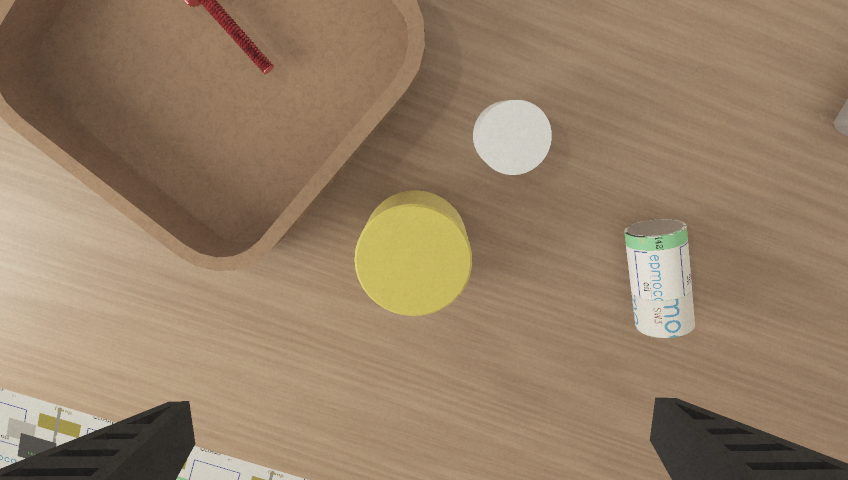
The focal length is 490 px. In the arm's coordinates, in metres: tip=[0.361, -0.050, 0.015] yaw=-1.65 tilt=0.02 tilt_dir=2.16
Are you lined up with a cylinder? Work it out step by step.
Cylinder: at (414, 254)
Where the gripper would land: (426, 265)
Error right in the picture: about -0.004 m
Error up in the picture: about 0.005 m
Picture right, in the arm's axes = (cos(yaw), sin(yaw)) = (cos(-1.65), sin(-1.65)) = (-0.079, -0.997)
Picture up, in the arm's axes = (-sin(yaw), cos(yaw)) = (0.997, -0.079)
Move = error right * picture right + error up * picture up = -0.004 * (-0.079, -0.997) + 0.005 * (0.997, -0.079) = (0.005, 0.004) m
New position = tip + move = (0.361, -0.050) + (0.005, 0.004) = (0.366, -0.046) m
Length of the move = sqrt(0.005^2 + 0.004^2) = 0.006 m
Lined up (within 0.02 m)? 0.006 < 0.02, so yes
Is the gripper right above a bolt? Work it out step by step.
Bolt: at (235, 33)
Where the gripper would land: (426, 265)
Error right in the picture: about -0.080 m
Error up in the picture: about 0.094 m
Picture right, in the arm's axes = (cos(yaw), sin(yaw)) = (cos(-1.65), sin(-1.65)) = (-0.079, -0.997)
Picture up, in the arm's axes = (-sin(yaw), cos(yaw)) = (0.997, -0.079)
Move = error right * picture right + error up * picture up = -0.080 * (-0.079, -0.997) + 0.094 * (0.997, -0.079) = (0.100, 0.072) m
New position = tip + move = (0.361, -0.050) + (0.100, 0.072) = (0.461, 0.022) m
Length of the move = sqrt(0.100^2 + 0.072^2) = 0.123 m
Lined up (within 0.02 m)? 0.123 >= 0.02, so no
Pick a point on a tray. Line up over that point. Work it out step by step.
Tray: at (206, 107)
Where the gripper would land: (426, 265)
Error right in the picture: about -0.099 m
Error up in the picture: about 0.064 m
Picture right, in the arm's axes = (cos(yaw), sin(yaw)) = (cos(-1.65), sin(-1.65)) = (-0.079, -0.997)
Picture up, in the arm's axes = (-sin(yaw), cos(yaw)) = (0.997, -0.079)
Move = error right * picture right + error up * picture up = -0.099 * (-0.079, -0.997) + 0.064 * (0.997, -0.079) = (0.072, 0.094) m
New position = tip + move = (0.361, -0.050) + (0.072, 0.094) = (0.433, 0.044) m
Length of the move = sqrt(0.072^2 + 0.094^2) = 0.118 m
Lined up before the move (within 0.02 m)? 0.118 >= 0.02, so no
